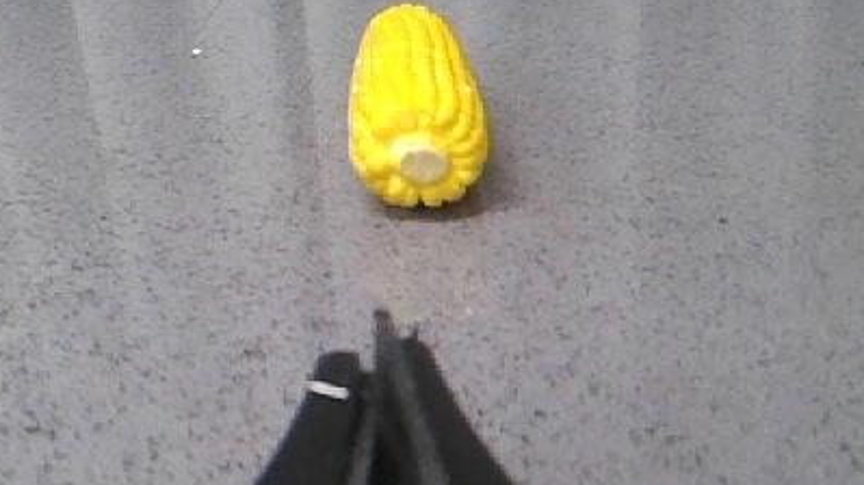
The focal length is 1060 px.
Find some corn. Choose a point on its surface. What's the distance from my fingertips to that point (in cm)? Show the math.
Where the fingertips would meet: at (386, 429), depth ≈ 11.7 cm
Corn: at (421, 141), depth ≈ 36.7 cm
Ahead = object depth - fingertip depth = 36.7 - 11.7 = 25.0 cm
Right of the fingertips ≈ 1.8 cm
Down from the fingertips ≈ -3.0 cm
Distance = sqrt(ahead^2 + right^2 + down^2) = sqrt(25.0^2 + 1.8^2 + (-3.0)^2) = 25.2 cm
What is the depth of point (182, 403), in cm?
29.5
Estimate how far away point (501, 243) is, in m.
0.363
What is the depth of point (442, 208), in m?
0.389
